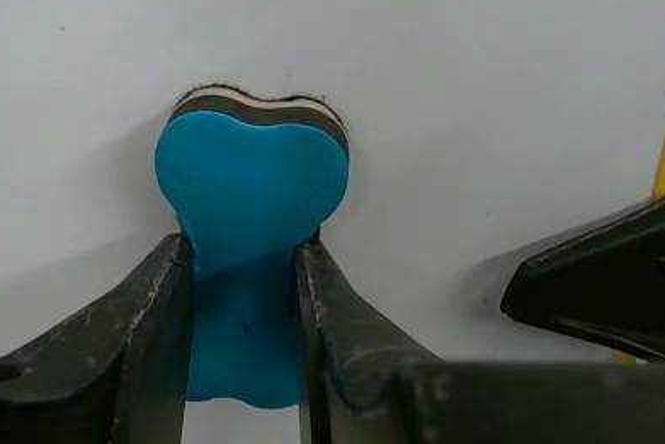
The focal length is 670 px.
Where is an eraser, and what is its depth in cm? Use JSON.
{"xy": [249, 162], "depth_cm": 12.8}
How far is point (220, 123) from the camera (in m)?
0.126
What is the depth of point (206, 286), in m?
0.139
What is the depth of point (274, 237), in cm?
13.4
